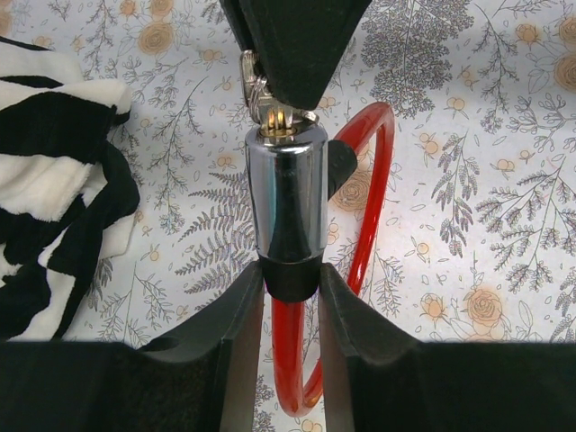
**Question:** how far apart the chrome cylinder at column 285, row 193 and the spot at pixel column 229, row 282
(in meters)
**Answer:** approx. 0.24 m

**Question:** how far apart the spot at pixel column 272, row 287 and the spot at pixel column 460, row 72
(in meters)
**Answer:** approx. 0.31 m

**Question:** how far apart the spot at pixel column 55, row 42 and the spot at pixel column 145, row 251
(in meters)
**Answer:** approx. 0.27 m

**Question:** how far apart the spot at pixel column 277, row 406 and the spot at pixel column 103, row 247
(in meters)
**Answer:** approx. 0.20 m

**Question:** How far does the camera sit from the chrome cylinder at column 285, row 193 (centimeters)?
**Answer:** approx. 11 cm

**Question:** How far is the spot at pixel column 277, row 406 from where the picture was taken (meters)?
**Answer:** approx. 0.31 m

